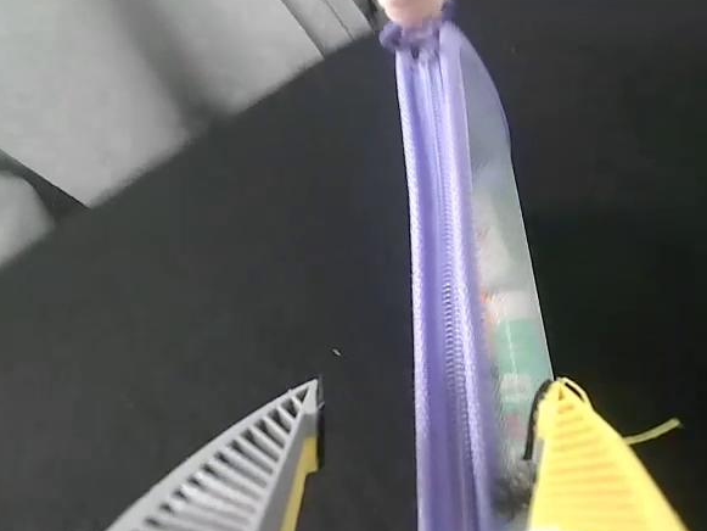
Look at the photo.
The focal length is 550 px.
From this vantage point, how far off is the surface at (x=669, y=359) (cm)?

approximately 25.6 cm

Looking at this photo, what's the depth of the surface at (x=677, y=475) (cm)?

approximately 23.1 cm

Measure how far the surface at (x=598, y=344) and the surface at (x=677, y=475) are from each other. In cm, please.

approximately 6.8 cm

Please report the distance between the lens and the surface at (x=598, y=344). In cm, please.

approximately 27.5 cm

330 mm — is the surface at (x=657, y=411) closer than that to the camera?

yep

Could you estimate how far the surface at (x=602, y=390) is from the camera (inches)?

approximately 10.3 in

